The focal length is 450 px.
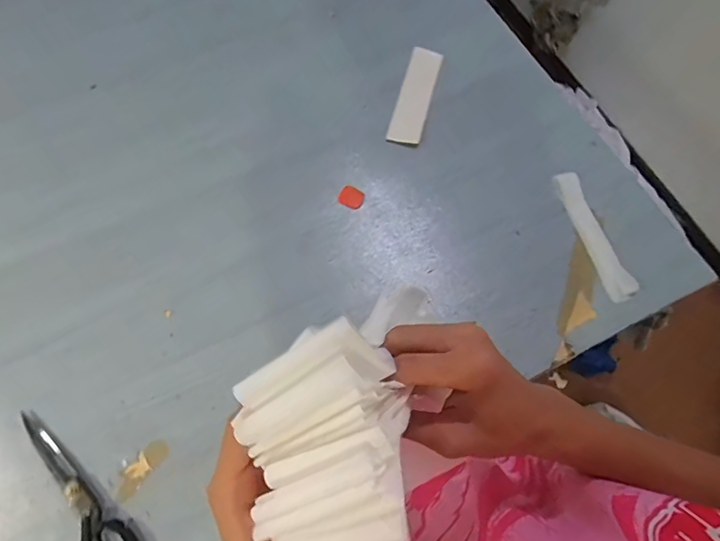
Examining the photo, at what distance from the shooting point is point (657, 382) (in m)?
1.364

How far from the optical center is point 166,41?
100.1 centimetres

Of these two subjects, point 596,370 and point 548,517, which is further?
point 596,370

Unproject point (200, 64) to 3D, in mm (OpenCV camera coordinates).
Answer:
(-359, -464, 1014)

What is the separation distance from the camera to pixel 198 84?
101.6 cm

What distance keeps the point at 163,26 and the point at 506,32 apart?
2.522 feet

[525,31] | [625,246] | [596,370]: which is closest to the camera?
[625,246]

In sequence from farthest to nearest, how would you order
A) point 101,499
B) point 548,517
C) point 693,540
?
1. point 101,499
2. point 548,517
3. point 693,540

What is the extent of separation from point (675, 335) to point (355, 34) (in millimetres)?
1266

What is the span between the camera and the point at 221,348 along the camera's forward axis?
2.426ft

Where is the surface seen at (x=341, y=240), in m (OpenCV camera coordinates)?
(-0.032, -0.054, 0.802)

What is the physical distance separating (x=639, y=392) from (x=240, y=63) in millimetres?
1449

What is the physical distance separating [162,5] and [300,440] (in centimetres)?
109.7

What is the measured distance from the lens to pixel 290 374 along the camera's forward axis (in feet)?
0.718

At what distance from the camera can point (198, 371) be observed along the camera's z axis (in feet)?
2.355

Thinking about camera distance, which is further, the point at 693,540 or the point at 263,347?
the point at 263,347

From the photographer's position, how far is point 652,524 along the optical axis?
253 millimetres

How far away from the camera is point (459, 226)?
80.0 cm

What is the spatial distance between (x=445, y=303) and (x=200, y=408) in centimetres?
42.0

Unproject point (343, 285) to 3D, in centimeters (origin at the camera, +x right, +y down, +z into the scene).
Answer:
(-2.8, 2.6, 76.5)

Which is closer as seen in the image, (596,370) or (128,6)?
(128,6)

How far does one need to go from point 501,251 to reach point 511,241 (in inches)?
0.93

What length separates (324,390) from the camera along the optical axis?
8.56 inches
